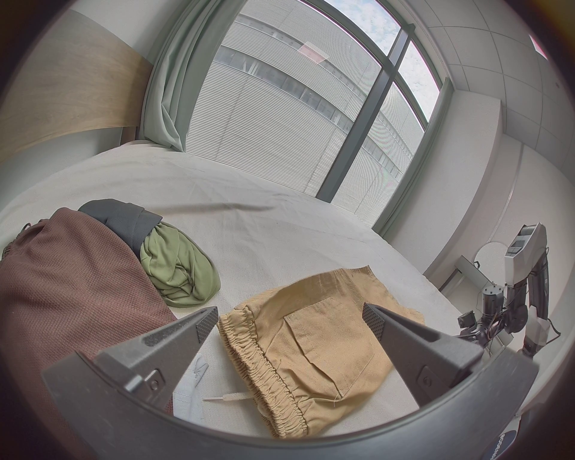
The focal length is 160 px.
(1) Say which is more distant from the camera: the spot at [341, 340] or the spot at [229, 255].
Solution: the spot at [229, 255]
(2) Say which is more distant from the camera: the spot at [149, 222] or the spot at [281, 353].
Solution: the spot at [149, 222]
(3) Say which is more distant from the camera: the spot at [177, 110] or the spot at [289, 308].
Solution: the spot at [177, 110]
